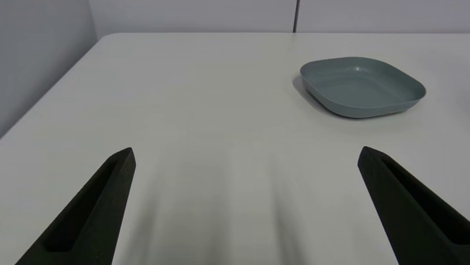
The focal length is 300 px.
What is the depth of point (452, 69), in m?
0.45
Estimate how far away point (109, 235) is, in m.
0.09
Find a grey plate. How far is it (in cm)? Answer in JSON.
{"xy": [362, 88], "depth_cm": 39.7}
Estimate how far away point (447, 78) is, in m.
0.43
